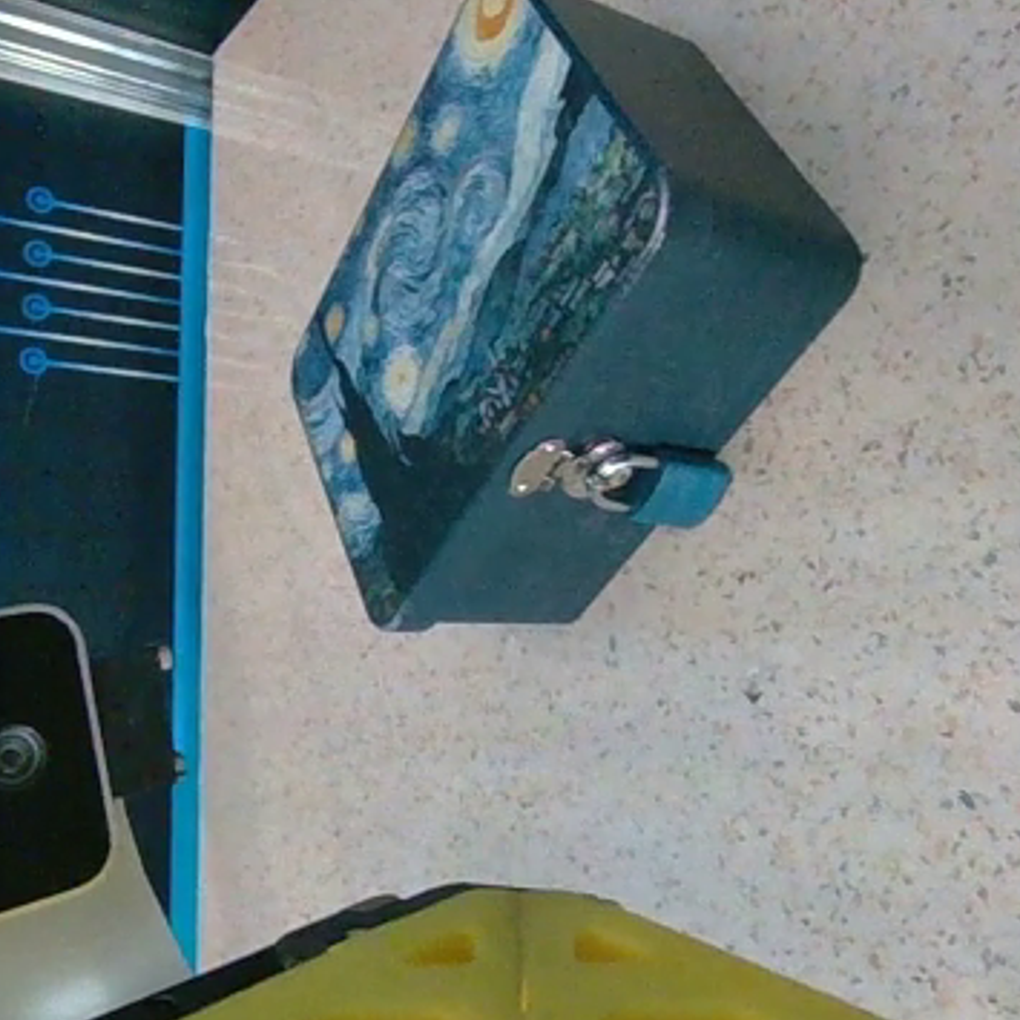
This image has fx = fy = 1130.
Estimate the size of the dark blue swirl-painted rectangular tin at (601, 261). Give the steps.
True size ≈ 19.5 cm
Edge pixels: (426, 624), (701, 55)
Size in pixels = √((701 − 426)² + (624 − 55)²) = 632 px
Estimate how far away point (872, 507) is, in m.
0.30
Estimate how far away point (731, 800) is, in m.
0.33
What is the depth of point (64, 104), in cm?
77.0
